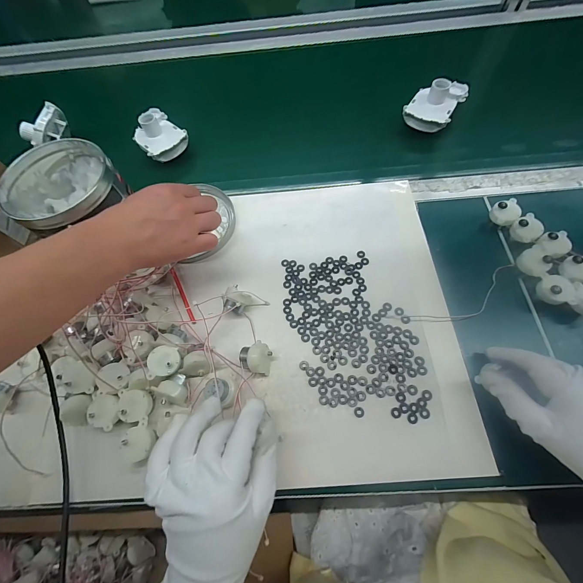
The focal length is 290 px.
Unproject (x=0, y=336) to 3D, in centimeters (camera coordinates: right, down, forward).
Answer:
(-20.1, 3.2, 19.7)

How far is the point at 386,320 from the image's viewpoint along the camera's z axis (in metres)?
0.34

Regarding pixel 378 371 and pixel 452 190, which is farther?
pixel 452 190

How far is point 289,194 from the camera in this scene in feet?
1.43

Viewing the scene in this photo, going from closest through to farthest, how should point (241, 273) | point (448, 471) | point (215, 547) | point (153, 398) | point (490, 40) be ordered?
1. point (215, 547)
2. point (448, 471)
3. point (153, 398)
4. point (241, 273)
5. point (490, 40)

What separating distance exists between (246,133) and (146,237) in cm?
76.8

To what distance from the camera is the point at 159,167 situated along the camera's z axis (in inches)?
33.89

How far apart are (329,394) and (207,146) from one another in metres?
0.86

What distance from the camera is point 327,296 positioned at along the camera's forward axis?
0.36 m

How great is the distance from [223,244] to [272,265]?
3.23 inches

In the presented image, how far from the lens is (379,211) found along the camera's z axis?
40.8cm

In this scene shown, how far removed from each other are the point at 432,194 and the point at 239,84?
0.69m

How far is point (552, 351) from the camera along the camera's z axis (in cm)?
31.7

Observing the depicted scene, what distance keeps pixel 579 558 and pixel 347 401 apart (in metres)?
0.51

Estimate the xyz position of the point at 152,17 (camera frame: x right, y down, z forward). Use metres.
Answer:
(-0.384, -0.758, 0.799)

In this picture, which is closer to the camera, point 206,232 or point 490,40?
point 206,232

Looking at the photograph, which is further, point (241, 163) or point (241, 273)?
point (241, 163)

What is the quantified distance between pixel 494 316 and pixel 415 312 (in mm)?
90

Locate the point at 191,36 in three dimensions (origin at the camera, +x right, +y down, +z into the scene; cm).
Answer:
(-22.6, -57.5, 65.0)

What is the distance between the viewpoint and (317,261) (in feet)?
1.26

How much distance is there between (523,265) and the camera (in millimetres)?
339

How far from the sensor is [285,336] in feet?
1.13

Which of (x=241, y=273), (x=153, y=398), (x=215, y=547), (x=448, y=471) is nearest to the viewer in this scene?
(x=215, y=547)
